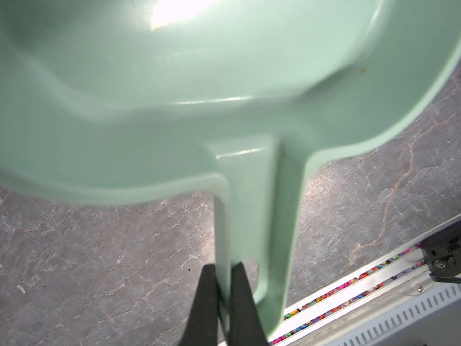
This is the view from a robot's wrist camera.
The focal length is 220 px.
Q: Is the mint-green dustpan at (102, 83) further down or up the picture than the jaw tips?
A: In the picture, the mint-green dustpan at (102, 83) appears further up.
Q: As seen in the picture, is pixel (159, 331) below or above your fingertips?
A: Pixel (159, 331) appears below the fingertips in the picture.
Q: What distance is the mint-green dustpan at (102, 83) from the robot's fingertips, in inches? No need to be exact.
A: The gap is 3 in.
